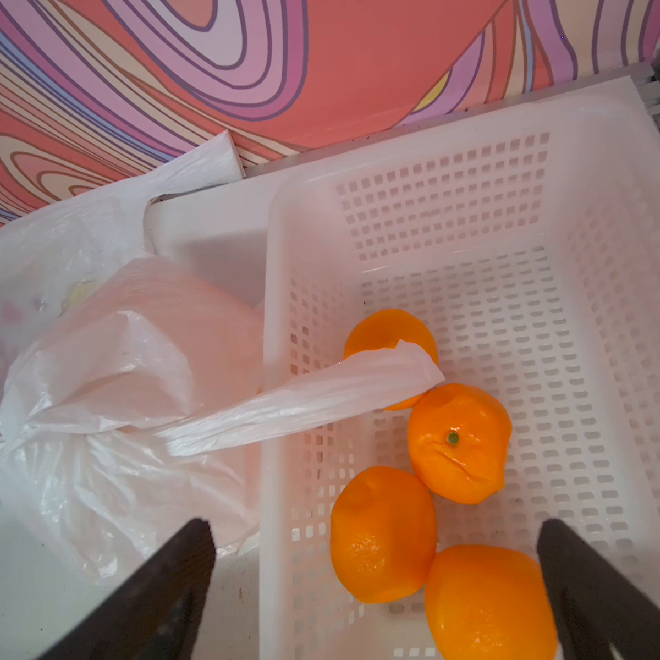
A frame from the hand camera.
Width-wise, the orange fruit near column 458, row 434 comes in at 6.6 centimeters.
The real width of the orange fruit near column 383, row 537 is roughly 6.9 centimeters.
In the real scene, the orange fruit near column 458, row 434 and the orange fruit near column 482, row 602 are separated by 8.6 centimeters, point to point.
